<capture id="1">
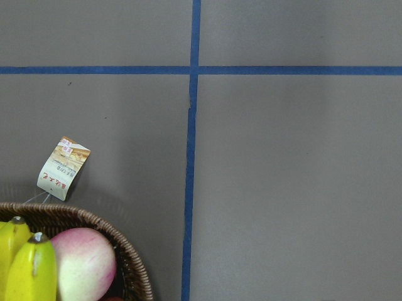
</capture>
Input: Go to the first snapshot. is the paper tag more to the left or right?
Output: Left.
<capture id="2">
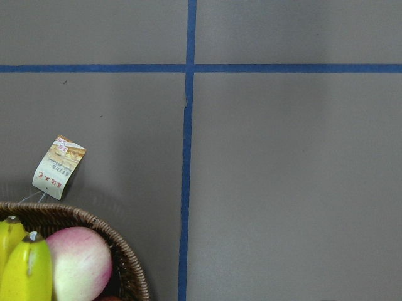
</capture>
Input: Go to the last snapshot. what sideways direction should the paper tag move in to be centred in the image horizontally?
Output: Right.
